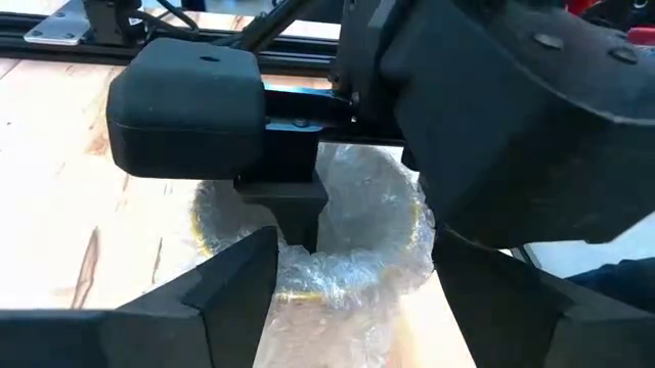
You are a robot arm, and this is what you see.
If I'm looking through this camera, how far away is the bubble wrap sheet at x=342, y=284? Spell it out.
Ten centimetres.
